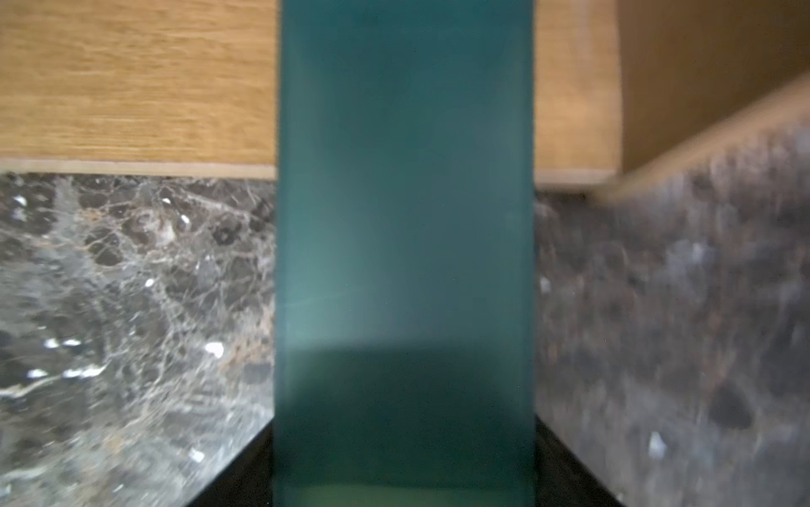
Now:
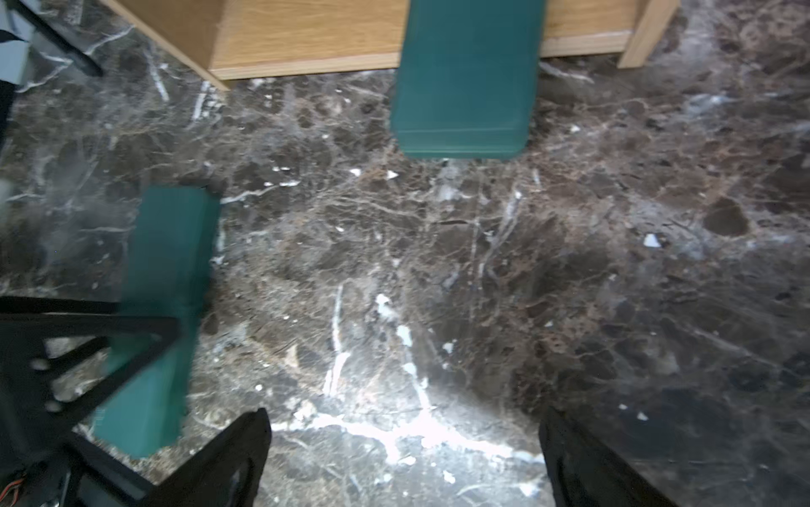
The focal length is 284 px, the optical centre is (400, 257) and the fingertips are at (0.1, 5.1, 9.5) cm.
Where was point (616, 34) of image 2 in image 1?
[597, 172]
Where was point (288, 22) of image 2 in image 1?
[31, 76]
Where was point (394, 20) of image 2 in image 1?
[252, 106]
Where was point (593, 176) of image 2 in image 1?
[576, 352]
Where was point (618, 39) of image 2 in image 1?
[599, 176]
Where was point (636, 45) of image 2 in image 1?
[618, 186]
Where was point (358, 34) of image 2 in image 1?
[184, 123]
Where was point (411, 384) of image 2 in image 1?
out of view
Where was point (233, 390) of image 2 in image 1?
out of view
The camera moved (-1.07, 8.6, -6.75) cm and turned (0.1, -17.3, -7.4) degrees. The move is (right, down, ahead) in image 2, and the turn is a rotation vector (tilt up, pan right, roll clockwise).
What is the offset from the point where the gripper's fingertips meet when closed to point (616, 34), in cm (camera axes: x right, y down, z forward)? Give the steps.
Match in image 1: (597, 172)
Lens distortion: small
With the camera's turn undone = (597, 172) rotated by (-0.1, 17.3, 7.4) degrees = (778, 185)
Shift in x = 778 - 616 = 162 px
Pixels from centre = 778 - 400 = 378 px
Depth = (focal length * move right - pixels from centre * move ahead) / shift = (284 * (-1.07) - 378 * (-6.75)) / 162 = (-303.88 - (-2551.5)) / 162 = 2247.62 / 162 = 13.9 cm
Right of the camera ~ 10.6 cm
Down from the camera ~ -10.2 cm
Offset = (right, down, depth) - fingertips = (10.6, -10.2, 13.9) - (0.1, 5.1, 9.5) = (10.5, -15.3, 4.4) cm
If I closed now, would that point be between the fingertips? no
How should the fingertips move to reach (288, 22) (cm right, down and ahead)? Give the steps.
Match in image 1: (31, 76)
Lens distortion: small
With the camera's turn undone = (31, 76) rotated by (-0.1, 17.3, 7.4) degrees = (218, 91)
Shift in x = 218 - 288 = -70 px
Pixels from centre = 218 - 400 = -182 px
Depth = (focal length * move right - pixels from centre * move ahead) / shift = (284 * (-1.07) - (-182) * (-6.75)) / (-70) = (-303.88 - 1228.5) / (-70) = -1532.38 / (-70) = 21.9 cm
Right of the camera ~ -8.7 cm
Down from the camera ~ -17.0 cm
Offset = (right, down, depth) - fingertips = (-8.7, -17.0, 21.9) - (0.1, 5.1, 9.5) = (-8.8, -22.1, 12.4) cm
If I closed now, would that point be between the fingertips? no
